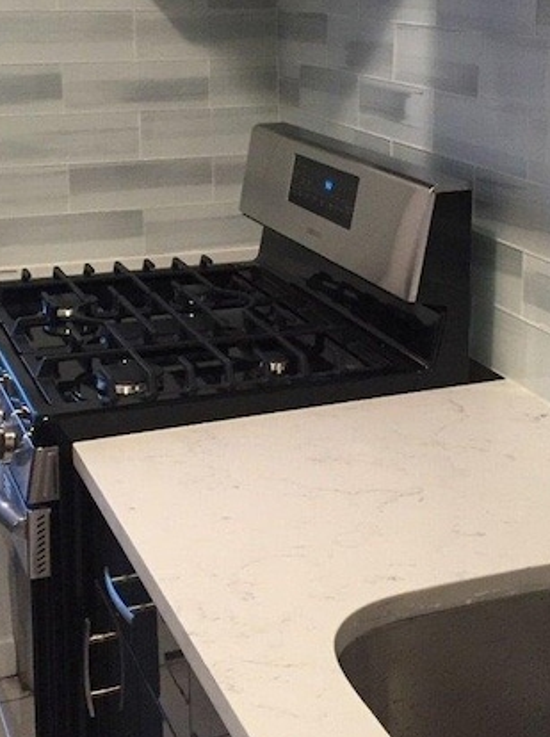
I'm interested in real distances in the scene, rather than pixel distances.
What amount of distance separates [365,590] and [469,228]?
0.75m

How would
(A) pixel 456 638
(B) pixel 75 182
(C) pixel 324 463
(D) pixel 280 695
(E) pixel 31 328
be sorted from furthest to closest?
(B) pixel 75 182 > (E) pixel 31 328 > (C) pixel 324 463 > (A) pixel 456 638 > (D) pixel 280 695

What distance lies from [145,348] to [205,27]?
918 mm

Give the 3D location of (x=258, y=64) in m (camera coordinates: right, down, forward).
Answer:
(-0.04, -0.65, 2.62)

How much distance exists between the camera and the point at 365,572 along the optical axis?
131cm

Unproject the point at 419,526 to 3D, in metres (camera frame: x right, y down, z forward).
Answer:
(0.16, 0.17, 1.41)

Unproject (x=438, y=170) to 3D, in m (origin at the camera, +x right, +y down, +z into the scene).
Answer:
(0.27, -0.33, 2.04)

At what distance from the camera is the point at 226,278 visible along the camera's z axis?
8.00 ft

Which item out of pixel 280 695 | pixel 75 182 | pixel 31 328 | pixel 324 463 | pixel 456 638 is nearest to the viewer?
pixel 280 695

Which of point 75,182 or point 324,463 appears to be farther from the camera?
point 75,182

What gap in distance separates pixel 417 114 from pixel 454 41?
18cm

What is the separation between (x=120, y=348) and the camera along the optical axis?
1969mm

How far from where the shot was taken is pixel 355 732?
1055 millimetres

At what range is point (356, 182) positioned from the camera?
2.01m

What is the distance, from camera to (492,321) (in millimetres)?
1917

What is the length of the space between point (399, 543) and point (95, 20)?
1.51m

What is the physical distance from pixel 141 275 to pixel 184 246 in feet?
0.81

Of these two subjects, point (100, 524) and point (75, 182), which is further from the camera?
point (75, 182)

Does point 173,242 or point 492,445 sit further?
point 173,242

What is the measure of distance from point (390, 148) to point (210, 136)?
0.56 metres

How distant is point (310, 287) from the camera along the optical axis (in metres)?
2.23

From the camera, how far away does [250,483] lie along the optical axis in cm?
154

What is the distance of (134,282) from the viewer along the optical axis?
2.39 meters
